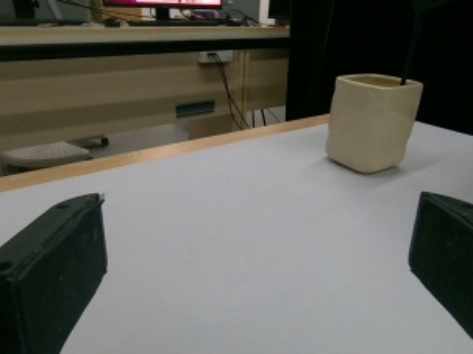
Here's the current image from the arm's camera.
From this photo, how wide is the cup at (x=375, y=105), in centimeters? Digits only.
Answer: 9.7
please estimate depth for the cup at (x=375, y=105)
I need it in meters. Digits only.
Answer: 0.377
